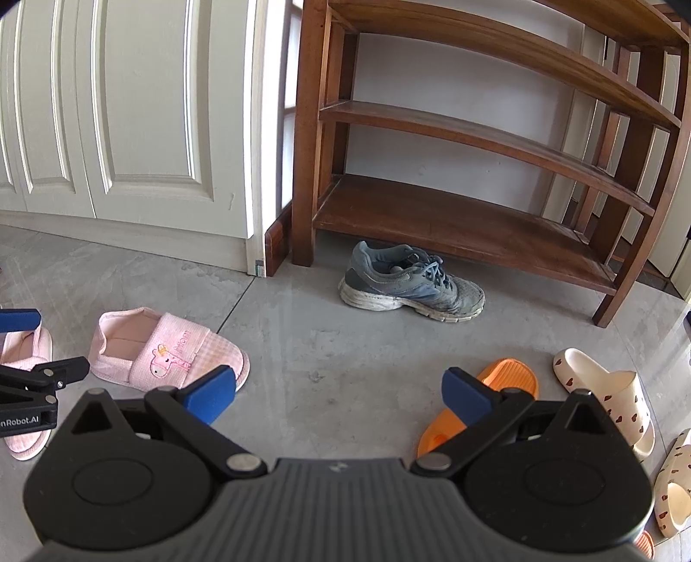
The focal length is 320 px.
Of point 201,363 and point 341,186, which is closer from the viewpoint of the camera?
point 201,363

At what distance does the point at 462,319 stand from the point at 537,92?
1.862 ft

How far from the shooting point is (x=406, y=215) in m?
0.59

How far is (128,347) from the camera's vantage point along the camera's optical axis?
35.7cm

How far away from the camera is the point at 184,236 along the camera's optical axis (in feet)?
1.79

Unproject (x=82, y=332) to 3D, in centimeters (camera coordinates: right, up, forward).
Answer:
(-43.7, -6.9, 40.6)

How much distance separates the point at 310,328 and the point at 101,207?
0.51m

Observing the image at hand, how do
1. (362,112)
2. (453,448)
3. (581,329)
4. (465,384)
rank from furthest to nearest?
1. (581,329)
2. (362,112)
3. (465,384)
4. (453,448)

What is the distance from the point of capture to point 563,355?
420mm

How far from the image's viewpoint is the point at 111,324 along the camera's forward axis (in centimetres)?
36.6

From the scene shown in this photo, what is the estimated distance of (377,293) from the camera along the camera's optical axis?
501 millimetres

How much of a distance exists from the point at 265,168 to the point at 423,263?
0.921 feet

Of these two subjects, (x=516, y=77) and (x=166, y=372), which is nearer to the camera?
(x=166, y=372)

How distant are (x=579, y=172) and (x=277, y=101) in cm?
48.6

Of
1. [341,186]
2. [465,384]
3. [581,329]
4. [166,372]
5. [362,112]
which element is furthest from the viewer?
[341,186]

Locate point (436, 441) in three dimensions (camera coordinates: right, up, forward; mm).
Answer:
(103, -164, 313)

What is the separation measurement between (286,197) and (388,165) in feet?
1.03

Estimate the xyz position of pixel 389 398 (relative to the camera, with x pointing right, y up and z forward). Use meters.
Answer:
(0.059, -0.137, 0.390)

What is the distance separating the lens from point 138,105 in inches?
15.00

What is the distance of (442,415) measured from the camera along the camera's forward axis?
348 millimetres

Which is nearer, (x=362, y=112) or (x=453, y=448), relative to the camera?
(x=453, y=448)

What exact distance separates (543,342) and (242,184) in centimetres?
57.0

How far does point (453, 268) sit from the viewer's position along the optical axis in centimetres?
64.5
